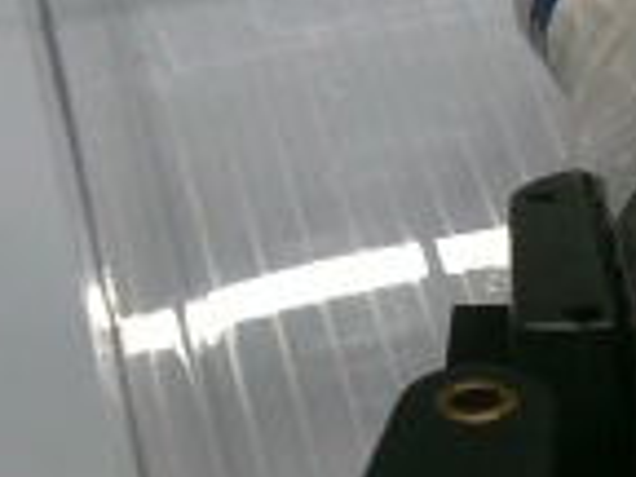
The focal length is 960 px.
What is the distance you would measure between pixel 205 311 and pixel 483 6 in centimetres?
10.1

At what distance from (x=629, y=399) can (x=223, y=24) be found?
17.7 cm

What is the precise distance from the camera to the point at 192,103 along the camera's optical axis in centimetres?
23.3

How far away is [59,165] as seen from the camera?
22.9 centimetres

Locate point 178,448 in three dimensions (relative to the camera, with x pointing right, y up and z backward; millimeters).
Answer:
(-27, -42, -200)

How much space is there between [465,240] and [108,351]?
0.257 ft

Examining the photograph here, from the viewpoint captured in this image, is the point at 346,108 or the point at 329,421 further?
the point at 346,108

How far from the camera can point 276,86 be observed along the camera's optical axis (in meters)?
0.23

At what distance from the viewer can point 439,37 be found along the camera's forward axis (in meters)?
0.24

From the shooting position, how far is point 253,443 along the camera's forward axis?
0.20 metres

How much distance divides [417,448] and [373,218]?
147 mm

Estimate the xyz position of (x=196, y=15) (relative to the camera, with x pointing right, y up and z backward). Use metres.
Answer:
(-0.026, 0.052, -0.243)

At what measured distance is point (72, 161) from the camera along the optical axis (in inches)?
9.01

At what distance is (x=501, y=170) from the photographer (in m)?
0.22

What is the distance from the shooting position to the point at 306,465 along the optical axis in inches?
7.73

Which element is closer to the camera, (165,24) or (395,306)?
(395,306)

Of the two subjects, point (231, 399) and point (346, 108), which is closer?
point (231, 399)

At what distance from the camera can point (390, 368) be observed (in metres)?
0.20

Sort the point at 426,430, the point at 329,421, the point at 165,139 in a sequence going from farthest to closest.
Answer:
the point at 165,139, the point at 329,421, the point at 426,430

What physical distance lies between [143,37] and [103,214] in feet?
0.15

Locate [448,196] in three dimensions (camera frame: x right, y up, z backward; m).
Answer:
(0.030, 0.010, -0.220)

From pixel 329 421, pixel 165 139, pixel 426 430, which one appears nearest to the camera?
pixel 426 430
